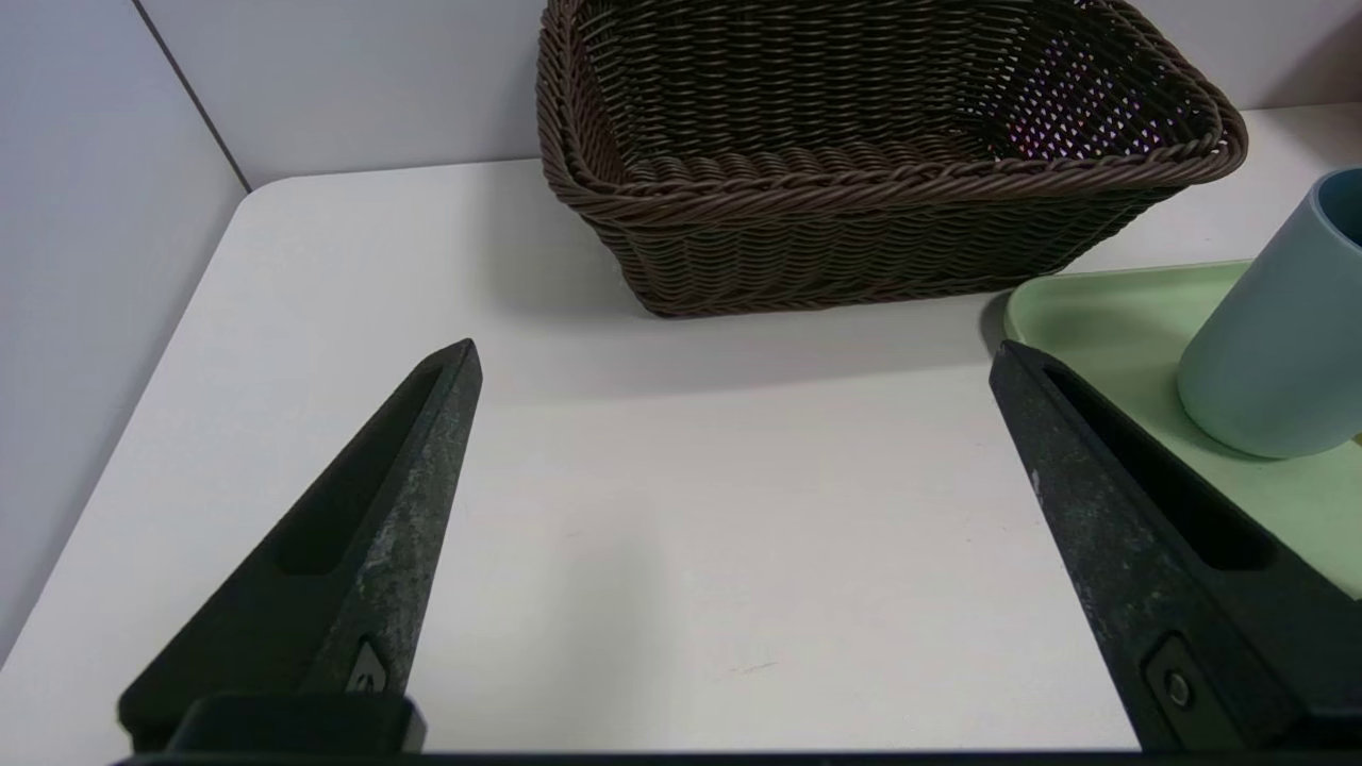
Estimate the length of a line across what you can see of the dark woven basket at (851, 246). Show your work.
Real size ≈ 28.1 cm
Edge pixels: (542, 159), (1245, 159)
Size in the image = 1245 - 542 = 703 px
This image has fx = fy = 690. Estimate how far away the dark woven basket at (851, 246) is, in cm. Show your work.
Depth = focal length * real size / size in the image = 690 * 28.1 / 703 = 27.6 cm
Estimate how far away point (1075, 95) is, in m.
0.36
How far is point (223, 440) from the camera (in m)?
0.31
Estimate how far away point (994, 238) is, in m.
0.31
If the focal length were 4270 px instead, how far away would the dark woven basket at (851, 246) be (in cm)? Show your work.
Depth = focal length * real size / size in the image = 4270 * 28.1 / 703 = 170.7 cm
